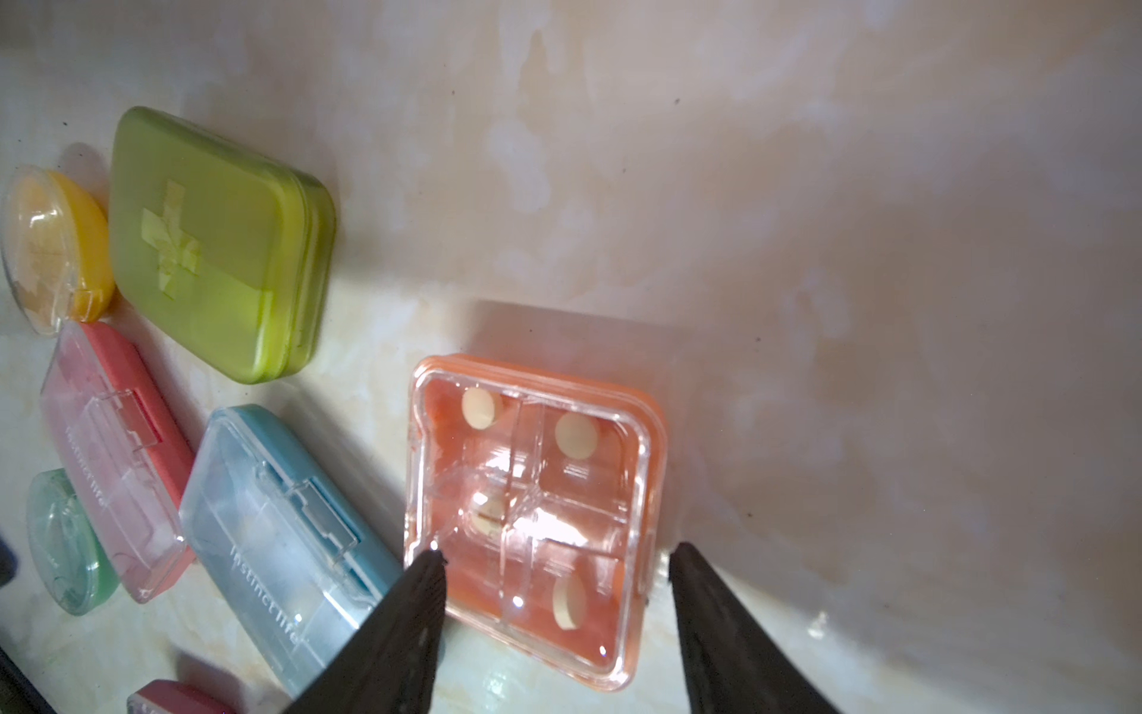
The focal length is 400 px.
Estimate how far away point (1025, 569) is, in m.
0.083
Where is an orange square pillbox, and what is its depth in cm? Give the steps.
Location: (531, 494)
Endpoints: (502, 641), (551, 374)
Apparent size = sqrt((551 - 502)^2 + (641 - 374)^2) = 271 px
True size: about 6.4 cm
Depth = focal length * true size / apparent size = 400 * 6.4 / 271 = 9.4 cm
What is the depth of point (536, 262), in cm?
11.5
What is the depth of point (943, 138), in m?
0.080
